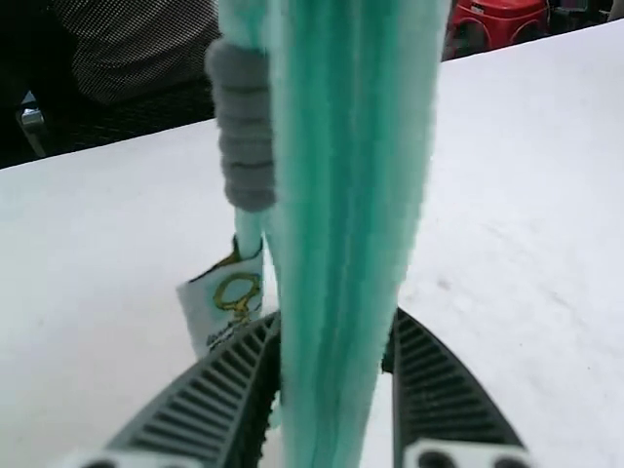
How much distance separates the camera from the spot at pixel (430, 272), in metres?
0.282 m
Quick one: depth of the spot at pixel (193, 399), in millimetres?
91 mm
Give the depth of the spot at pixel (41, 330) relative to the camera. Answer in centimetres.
26.1 cm
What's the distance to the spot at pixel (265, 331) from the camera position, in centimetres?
11.6 cm
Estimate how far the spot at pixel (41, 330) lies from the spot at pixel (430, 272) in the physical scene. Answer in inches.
9.4 in
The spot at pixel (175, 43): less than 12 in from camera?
no
